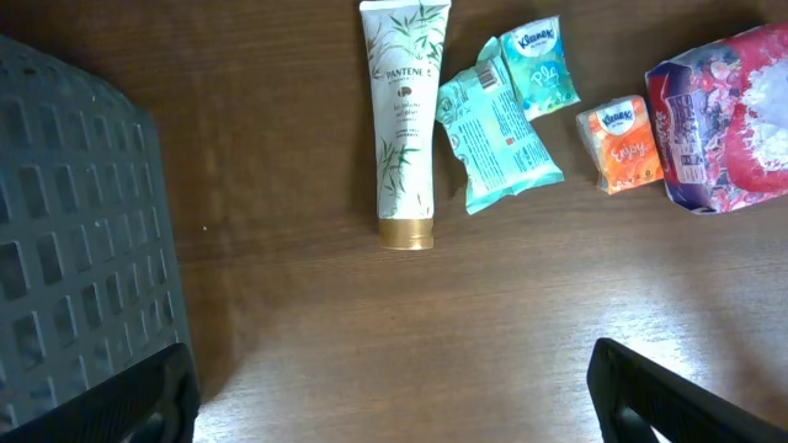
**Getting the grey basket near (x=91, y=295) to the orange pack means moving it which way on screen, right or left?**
right

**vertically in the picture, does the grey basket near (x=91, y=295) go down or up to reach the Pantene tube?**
up

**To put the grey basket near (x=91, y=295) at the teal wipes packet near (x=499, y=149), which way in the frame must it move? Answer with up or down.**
up

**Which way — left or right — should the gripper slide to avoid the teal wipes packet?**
left

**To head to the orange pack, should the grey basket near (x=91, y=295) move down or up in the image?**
up

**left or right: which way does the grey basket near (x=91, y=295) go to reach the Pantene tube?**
right

